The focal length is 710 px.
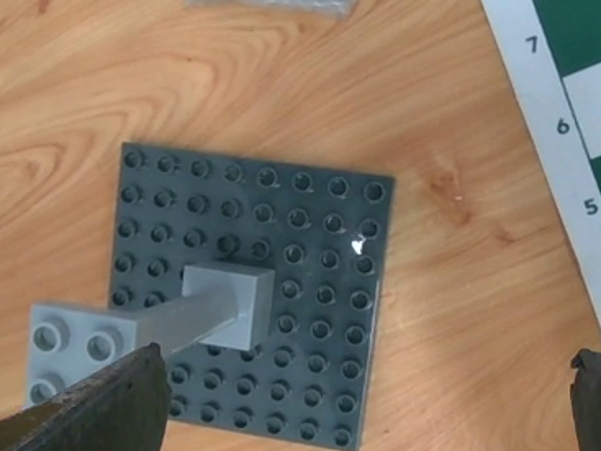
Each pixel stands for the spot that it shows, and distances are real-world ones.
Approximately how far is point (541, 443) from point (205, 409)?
157 mm

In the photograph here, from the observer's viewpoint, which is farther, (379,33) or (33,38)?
(33,38)

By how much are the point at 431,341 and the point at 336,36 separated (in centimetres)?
14.4

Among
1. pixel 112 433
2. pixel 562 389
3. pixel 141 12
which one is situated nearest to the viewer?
pixel 112 433

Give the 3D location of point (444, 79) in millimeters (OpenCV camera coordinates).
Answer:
(64, -64, 313)

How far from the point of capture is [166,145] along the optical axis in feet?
1.131

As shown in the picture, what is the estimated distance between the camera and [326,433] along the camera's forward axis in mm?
322

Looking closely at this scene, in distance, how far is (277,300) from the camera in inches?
12.82

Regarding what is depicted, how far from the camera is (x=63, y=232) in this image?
359 millimetres

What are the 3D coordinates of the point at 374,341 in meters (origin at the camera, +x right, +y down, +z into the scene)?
(0.034, 0.054, 0.324)

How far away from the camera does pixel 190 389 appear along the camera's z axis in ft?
1.108

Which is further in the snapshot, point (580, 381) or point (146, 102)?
point (146, 102)

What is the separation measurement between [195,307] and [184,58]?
0.134 metres

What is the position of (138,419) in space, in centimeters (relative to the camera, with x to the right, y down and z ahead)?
(-2.9, 3.5, 13.1)

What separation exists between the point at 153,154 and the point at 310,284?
0.093 meters

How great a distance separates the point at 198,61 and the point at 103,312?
17.2cm

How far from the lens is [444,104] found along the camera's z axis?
0.313 meters

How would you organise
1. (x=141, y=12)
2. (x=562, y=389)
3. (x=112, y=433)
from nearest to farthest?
(x=112, y=433)
(x=562, y=389)
(x=141, y=12)

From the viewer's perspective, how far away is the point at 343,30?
12.72 inches

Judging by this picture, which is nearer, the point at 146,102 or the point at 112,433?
the point at 112,433

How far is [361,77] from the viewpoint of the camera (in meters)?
0.322

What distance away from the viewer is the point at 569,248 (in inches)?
11.93

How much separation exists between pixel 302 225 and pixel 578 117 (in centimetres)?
12.9
